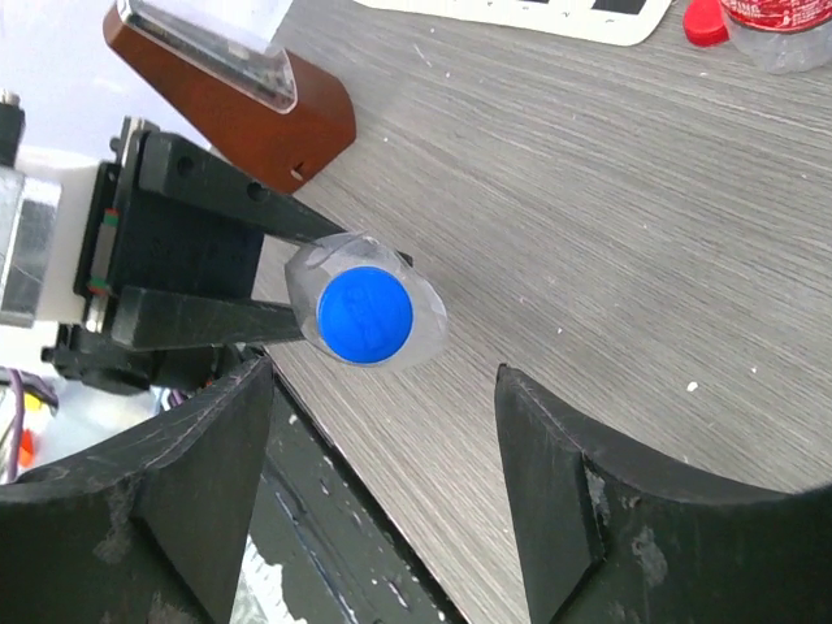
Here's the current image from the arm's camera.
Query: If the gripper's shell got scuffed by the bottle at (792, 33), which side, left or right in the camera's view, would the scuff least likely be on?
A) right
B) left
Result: B) left
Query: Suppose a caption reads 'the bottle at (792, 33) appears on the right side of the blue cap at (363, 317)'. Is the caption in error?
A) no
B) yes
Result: A) no
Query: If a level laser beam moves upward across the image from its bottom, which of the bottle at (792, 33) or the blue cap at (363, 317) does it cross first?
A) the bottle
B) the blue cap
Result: B) the blue cap
